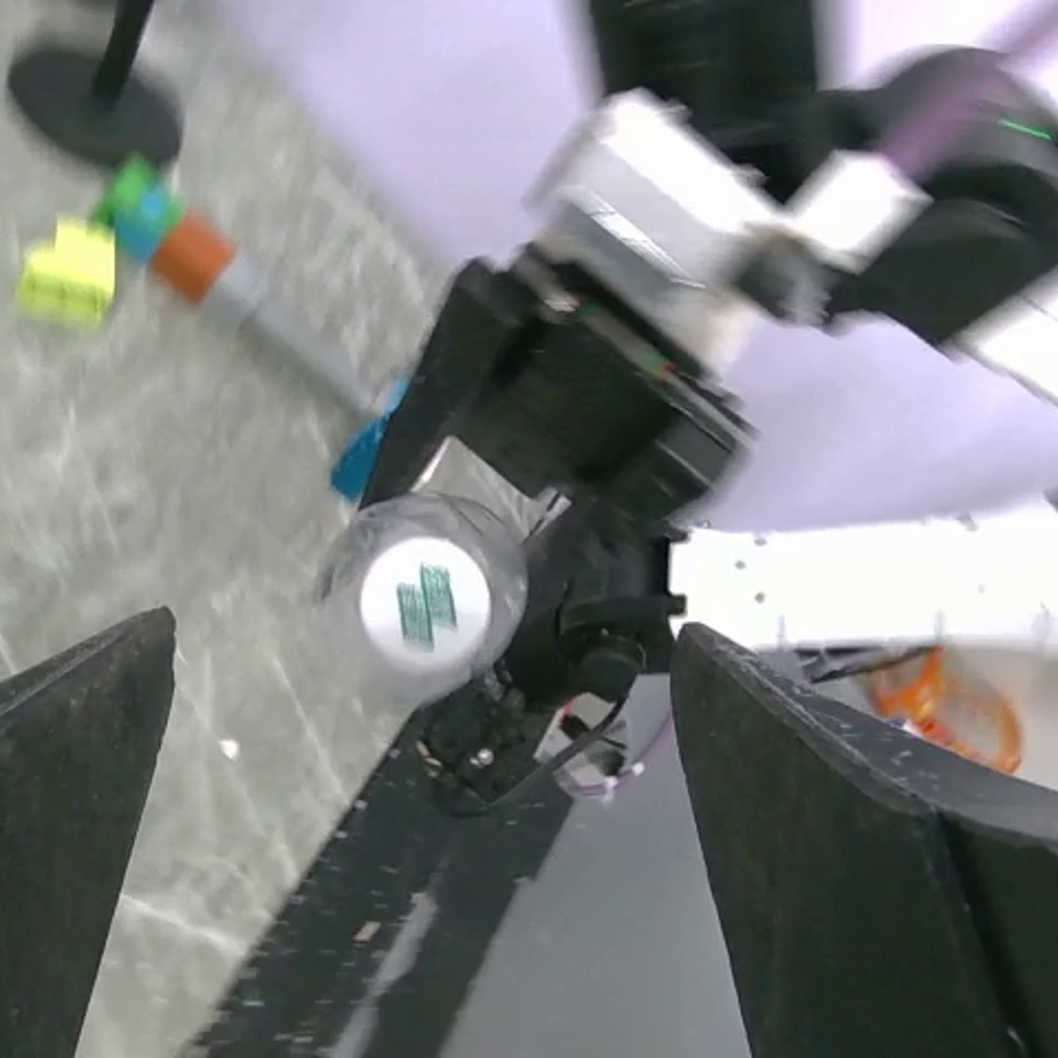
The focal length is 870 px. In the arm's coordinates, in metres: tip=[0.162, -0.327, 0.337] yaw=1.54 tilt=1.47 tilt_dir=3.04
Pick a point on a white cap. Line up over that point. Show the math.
White cap: at (426, 600)
Spot straight below the gripper: (13, 888)
Gap right in the image: about 0.018 m
Gap up in the image: about 0.025 m
Image right, in the arm's axes = (cos(yaw), sin(yaw)) = (cos(1.54), sin(1.54)) = (0.031, 1.000)
Image up, in the arm's axes = (-sin(yaw), cos(yaw)) = (-1.000, 0.031)
Move = gap right * image right + gap up * image up = 0.018 * (0.031, 1.000) + 0.025 * (-1.000, 0.031) = (-0.024, 0.019) m
Target = tip + move = (0.162, -0.327) + (-0.024, 0.019) = (0.138, -0.308) m
Length of the move = sqrt((-0.024)^2 + 0.019^2) = 0.031 m
Already lined up (within 0.02 m)? 0.031 >= 0.02, so no
